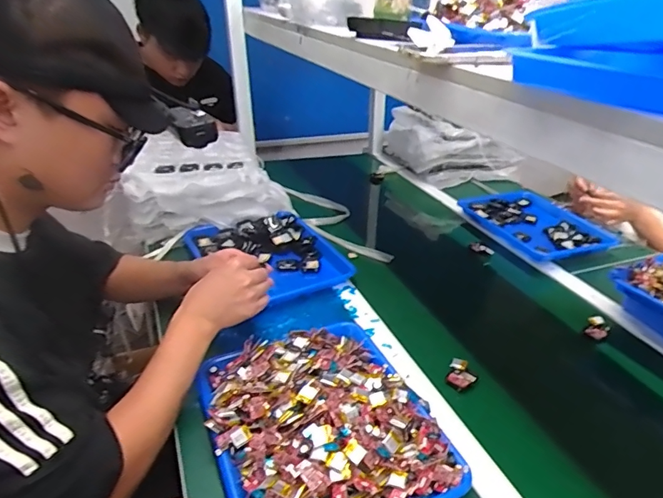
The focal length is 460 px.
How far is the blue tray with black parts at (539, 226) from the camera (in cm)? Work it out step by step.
Endpoints: (458, 200), (620, 242)
Actual size ≈ 42.0 cm
Size in the image = sqrt((620 - 458)^2 + (242 - 200)^2) = 167 px
Distance = focal length * actual size / size in the image = 460 * 42.0 / 167 = 115.7 cm
